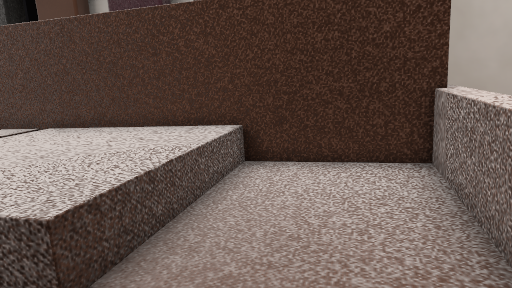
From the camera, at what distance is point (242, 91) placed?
0.737 meters

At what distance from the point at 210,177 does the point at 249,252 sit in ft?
0.772

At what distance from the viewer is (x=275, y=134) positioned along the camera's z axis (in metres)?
0.736

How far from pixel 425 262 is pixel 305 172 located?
33.4 centimetres

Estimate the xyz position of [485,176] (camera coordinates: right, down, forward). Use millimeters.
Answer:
(248, 35, 383)

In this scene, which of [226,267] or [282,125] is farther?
[282,125]

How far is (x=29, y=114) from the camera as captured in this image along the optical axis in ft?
2.975

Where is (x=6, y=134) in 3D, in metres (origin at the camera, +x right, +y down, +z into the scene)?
(-0.588, -0.022, 0.832)

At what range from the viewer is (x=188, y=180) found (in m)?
0.515

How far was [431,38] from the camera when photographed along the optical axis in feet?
2.040

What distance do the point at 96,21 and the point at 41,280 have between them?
661mm

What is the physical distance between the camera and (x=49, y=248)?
0.288 meters

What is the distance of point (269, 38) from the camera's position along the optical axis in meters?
0.700

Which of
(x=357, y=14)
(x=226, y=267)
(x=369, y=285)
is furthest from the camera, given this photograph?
(x=357, y=14)

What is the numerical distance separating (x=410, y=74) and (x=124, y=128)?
61.4 cm

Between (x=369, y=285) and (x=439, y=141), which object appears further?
(x=439, y=141)

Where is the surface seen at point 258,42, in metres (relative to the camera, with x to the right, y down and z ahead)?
(0.005, -0.203, 0.707)

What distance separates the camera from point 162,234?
0.430 m

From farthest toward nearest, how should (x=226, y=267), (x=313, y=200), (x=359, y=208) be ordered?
(x=313, y=200)
(x=359, y=208)
(x=226, y=267)

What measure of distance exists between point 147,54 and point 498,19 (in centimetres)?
177.3

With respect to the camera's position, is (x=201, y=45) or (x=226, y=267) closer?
(x=226, y=267)

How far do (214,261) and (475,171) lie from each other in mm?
318

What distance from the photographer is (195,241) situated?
15.98 inches
